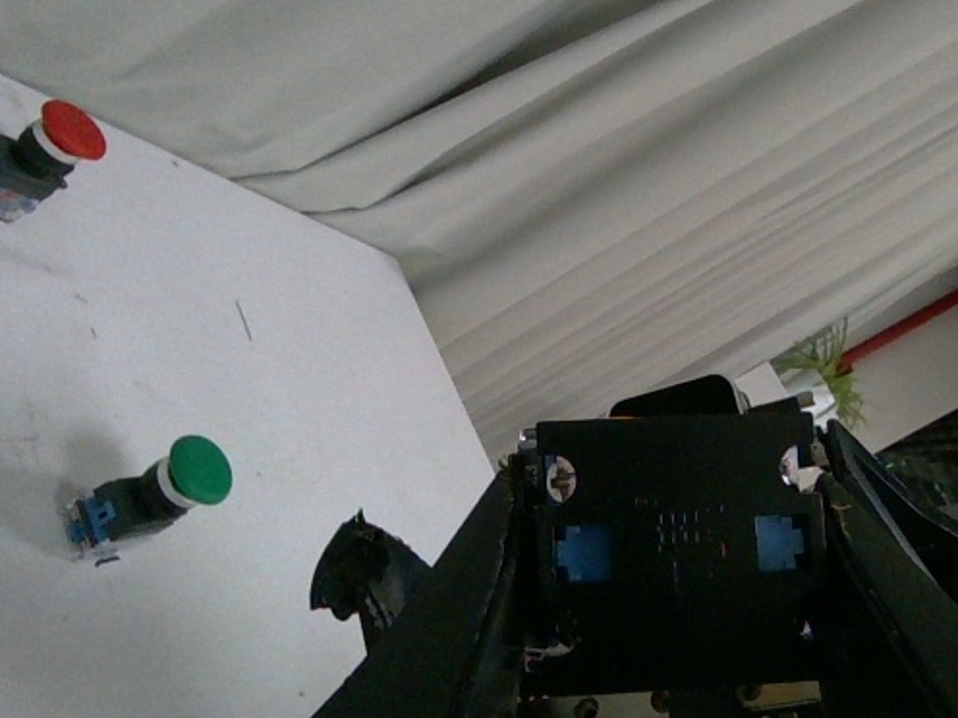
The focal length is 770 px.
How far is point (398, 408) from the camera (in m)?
0.800
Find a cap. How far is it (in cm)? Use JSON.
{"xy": [197, 466], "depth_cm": 38.3}
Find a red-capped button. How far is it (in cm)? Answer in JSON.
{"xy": [70, 128], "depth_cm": 42.5}
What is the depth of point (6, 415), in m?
0.384
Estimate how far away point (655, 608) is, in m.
0.083
